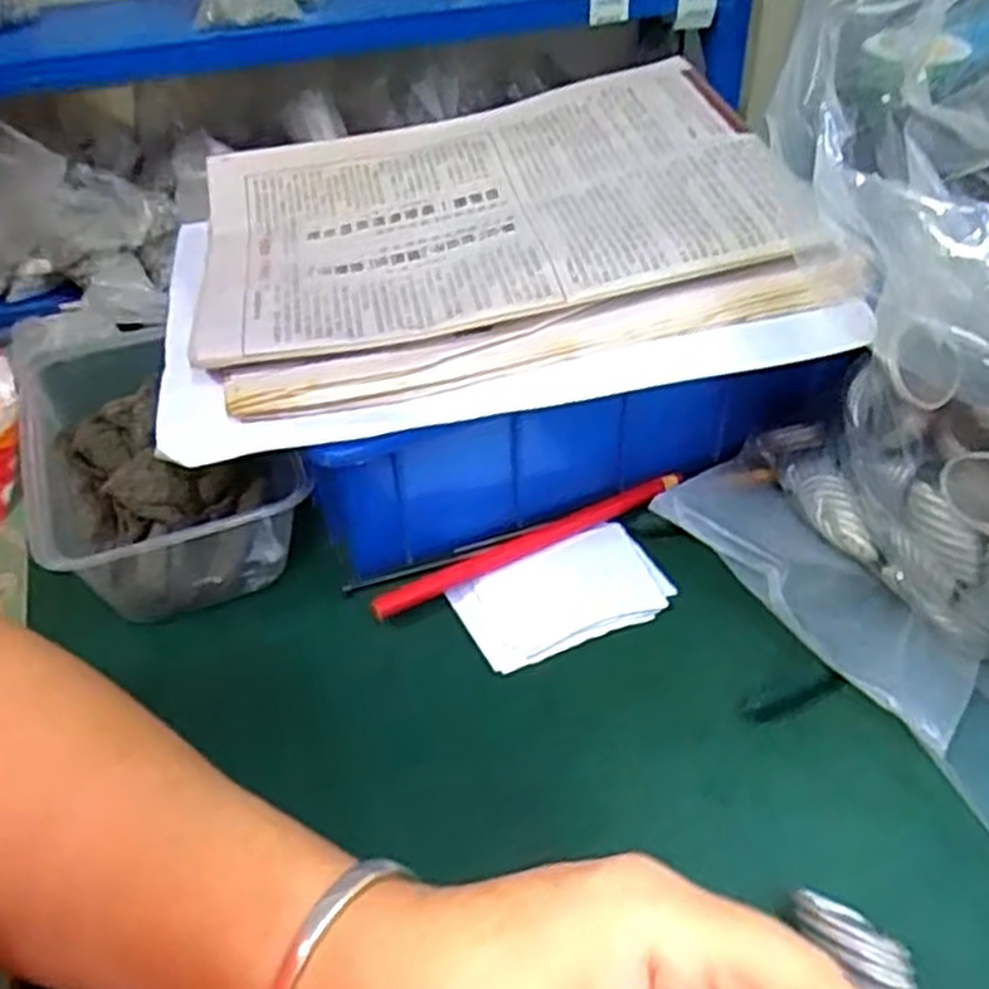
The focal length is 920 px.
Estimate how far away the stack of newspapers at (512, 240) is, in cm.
42.8
